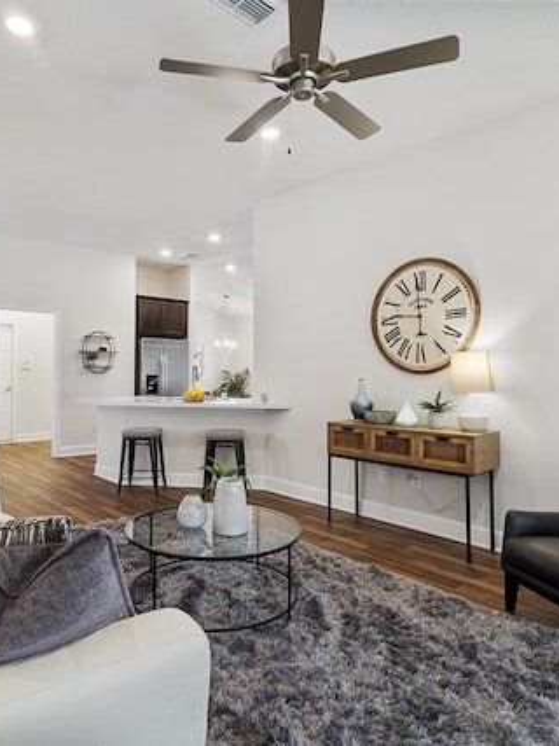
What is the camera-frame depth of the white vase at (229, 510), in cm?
243.8
